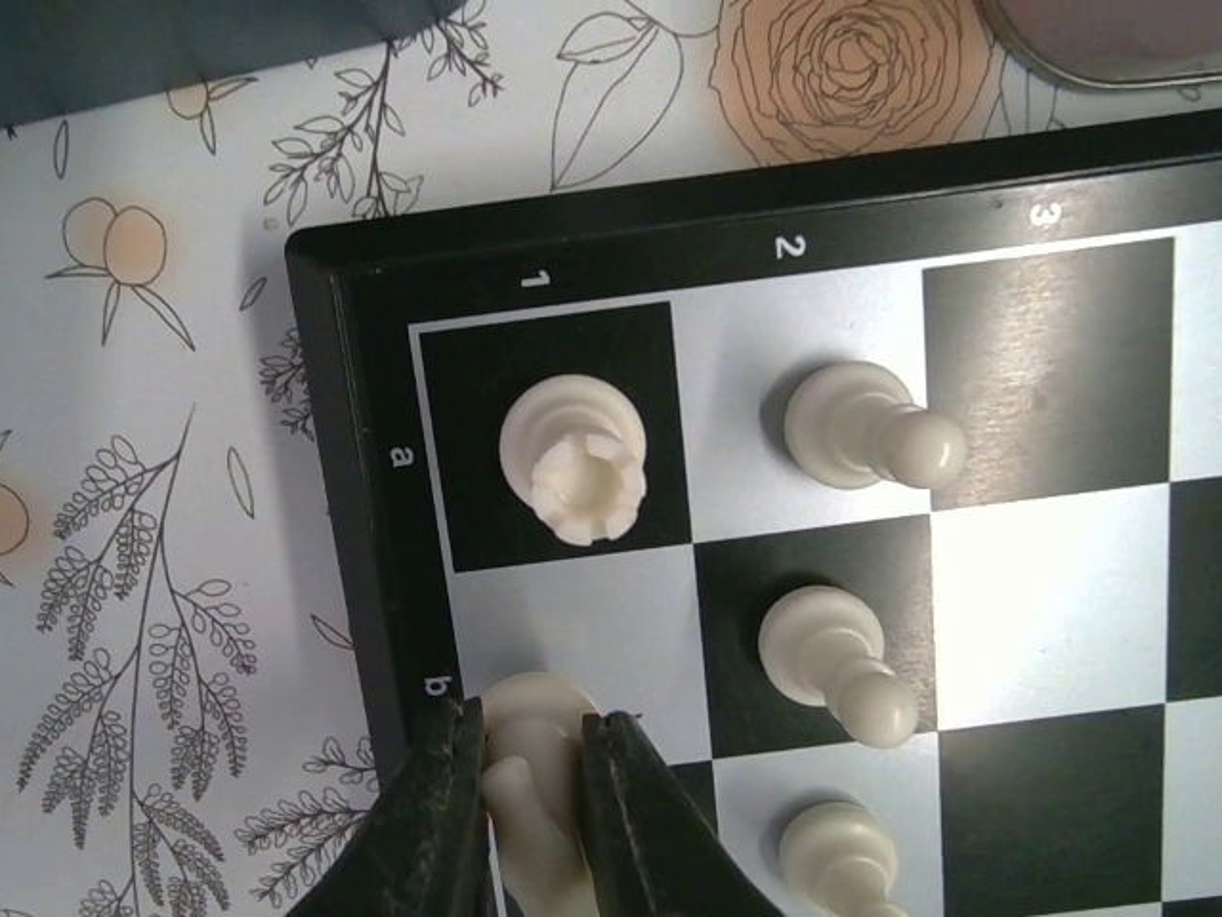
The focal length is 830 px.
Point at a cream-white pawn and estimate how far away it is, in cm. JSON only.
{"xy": [820, 644], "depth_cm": 10.3}
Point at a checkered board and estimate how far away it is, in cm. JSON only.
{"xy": [1083, 304], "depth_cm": 10.4}
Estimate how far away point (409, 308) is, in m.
0.103
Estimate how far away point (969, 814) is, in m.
0.117
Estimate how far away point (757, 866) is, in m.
0.118
